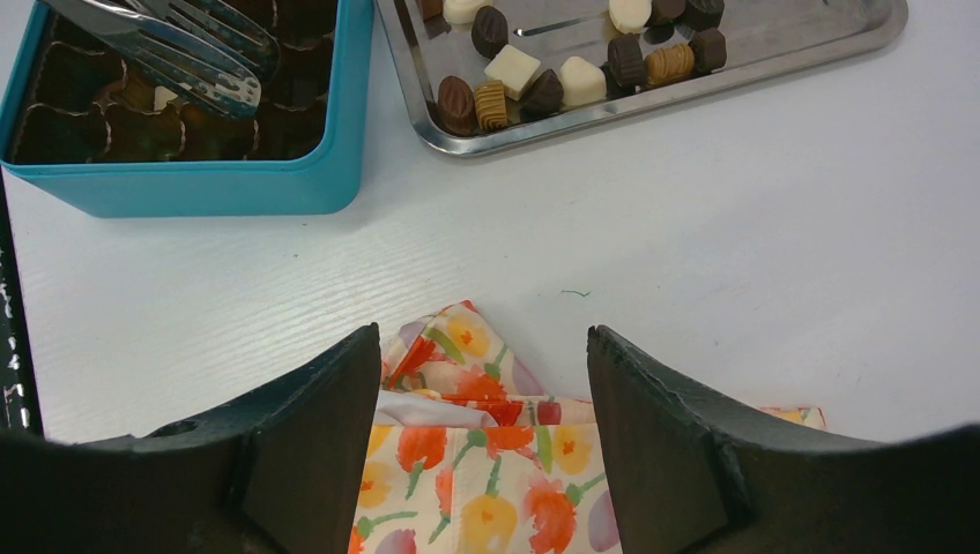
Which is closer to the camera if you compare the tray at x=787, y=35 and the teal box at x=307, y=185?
Should be the teal box.
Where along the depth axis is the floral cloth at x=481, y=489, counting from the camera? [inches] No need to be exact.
It's about 10 in away.
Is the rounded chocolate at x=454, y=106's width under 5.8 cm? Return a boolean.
True
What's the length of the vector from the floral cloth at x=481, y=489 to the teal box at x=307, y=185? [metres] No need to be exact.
About 0.19 m.
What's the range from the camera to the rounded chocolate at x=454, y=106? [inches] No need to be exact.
I'd say 12 in.
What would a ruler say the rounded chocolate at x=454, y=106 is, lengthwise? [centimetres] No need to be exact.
It's 4 cm long.
